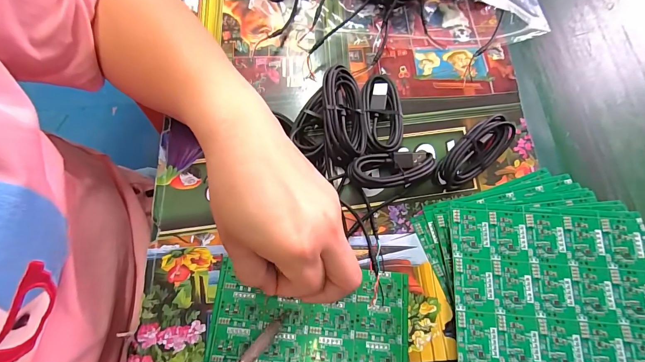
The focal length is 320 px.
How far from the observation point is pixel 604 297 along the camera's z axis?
205mm

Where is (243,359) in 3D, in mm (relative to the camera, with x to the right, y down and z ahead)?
(-50, 114, 205)

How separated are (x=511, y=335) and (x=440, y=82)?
0.211m

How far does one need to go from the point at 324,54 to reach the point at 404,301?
237 mm

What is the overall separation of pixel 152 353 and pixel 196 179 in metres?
0.134

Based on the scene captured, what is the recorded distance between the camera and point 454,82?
0.966 ft

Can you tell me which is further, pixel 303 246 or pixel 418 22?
pixel 418 22

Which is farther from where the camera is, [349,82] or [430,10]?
[430,10]

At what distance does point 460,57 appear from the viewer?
0.997ft

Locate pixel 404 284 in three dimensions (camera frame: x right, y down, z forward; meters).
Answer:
(0.062, 0.079, 0.244)

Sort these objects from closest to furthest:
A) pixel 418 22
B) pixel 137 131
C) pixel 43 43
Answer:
pixel 43 43, pixel 418 22, pixel 137 131

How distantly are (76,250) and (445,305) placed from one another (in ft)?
0.892

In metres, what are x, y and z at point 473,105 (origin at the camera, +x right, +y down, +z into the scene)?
(0.136, -0.068, 0.288)

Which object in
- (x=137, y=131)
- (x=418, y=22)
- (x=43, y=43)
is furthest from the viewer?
(x=137, y=131)

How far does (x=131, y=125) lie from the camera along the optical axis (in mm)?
1250

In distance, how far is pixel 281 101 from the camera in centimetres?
29.8

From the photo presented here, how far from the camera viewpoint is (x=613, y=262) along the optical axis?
8.33 inches

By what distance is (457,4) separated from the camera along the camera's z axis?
0.329 m

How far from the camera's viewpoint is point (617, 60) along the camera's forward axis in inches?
12.28

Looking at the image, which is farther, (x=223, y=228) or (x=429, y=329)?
(x=429, y=329)

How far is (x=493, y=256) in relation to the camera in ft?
0.711

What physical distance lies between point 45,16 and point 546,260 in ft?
1.223
